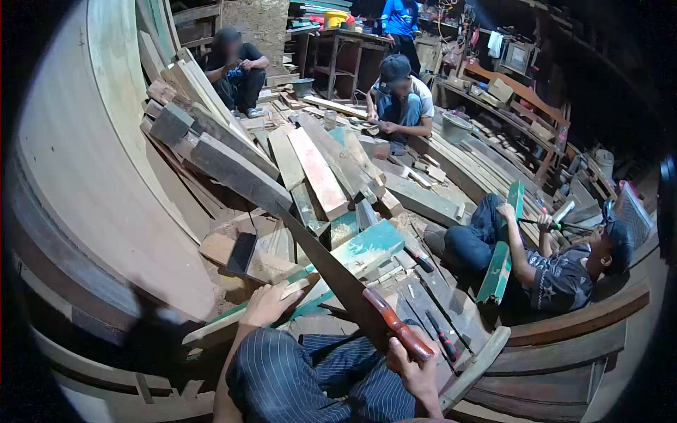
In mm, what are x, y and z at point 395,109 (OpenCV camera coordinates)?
(359, -690, 1346)

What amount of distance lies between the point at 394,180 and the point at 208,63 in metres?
1.866

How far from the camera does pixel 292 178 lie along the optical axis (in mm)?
957

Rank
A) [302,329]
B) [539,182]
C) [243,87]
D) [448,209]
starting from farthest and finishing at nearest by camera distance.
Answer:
[539,182], [243,87], [448,209], [302,329]

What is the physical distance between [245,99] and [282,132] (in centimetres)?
66.8

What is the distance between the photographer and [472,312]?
2.427ft

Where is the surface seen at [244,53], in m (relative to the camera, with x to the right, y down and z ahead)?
(-0.751, -1.184, 1.192)

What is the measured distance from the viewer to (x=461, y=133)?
1.725m

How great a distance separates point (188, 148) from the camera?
0.589 m

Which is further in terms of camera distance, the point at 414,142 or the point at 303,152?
the point at 414,142

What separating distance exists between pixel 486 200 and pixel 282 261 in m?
1.100

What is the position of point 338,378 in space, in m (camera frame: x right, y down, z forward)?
(-0.014, 0.466, 0.466)

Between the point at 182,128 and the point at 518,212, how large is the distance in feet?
4.988

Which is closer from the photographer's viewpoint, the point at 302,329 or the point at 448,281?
the point at 302,329

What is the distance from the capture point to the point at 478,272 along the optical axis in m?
0.805

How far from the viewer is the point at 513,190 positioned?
104.2 centimetres

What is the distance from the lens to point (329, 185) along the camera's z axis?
0.836 meters

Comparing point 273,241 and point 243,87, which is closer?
point 273,241

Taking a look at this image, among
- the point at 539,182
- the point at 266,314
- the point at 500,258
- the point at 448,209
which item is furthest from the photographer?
the point at 539,182

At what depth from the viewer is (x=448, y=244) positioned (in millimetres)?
874

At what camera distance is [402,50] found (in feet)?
6.152

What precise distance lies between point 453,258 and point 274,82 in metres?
2.363

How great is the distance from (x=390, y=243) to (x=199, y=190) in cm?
80.4
